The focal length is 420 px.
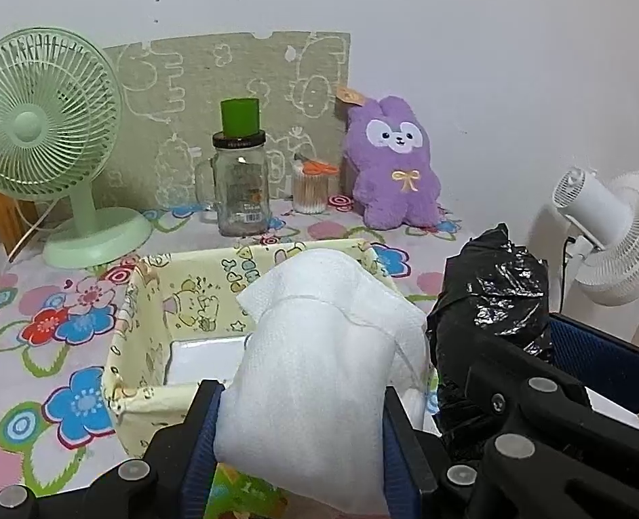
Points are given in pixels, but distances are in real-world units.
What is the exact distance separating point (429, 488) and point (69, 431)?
12.66 inches

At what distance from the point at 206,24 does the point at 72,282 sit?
426 mm

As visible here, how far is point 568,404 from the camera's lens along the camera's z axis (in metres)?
0.07

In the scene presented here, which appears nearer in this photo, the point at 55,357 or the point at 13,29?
the point at 55,357

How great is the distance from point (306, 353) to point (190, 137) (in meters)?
0.61

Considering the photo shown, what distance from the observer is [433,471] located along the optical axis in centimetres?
7.2

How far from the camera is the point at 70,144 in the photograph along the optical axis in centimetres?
39.8

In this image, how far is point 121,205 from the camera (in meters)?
0.66

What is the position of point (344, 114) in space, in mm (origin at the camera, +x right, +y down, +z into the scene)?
(43, -242, 669)

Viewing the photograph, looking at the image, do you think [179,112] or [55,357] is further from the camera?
[179,112]

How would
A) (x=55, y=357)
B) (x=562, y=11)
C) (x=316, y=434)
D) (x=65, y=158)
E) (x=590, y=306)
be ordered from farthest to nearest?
(x=590, y=306), (x=562, y=11), (x=65, y=158), (x=55, y=357), (x=316, y=434)

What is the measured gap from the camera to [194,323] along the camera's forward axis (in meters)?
0.35

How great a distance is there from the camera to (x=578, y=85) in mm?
712

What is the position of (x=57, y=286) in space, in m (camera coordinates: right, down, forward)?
(-0.336, 0.031, 0.460)

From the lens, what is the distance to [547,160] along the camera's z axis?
2.575ft

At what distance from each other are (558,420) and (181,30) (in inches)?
26.37

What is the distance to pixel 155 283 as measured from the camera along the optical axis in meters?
0.33

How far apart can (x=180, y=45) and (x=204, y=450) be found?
635 millimetres

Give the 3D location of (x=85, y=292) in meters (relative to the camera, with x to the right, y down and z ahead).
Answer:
(-0.284, 0.037, 0.450)

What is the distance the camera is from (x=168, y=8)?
1.731 ft

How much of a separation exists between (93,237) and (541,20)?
2.884 feet

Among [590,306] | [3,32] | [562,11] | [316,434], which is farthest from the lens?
[590,306]

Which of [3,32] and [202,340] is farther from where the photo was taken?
[3,32]
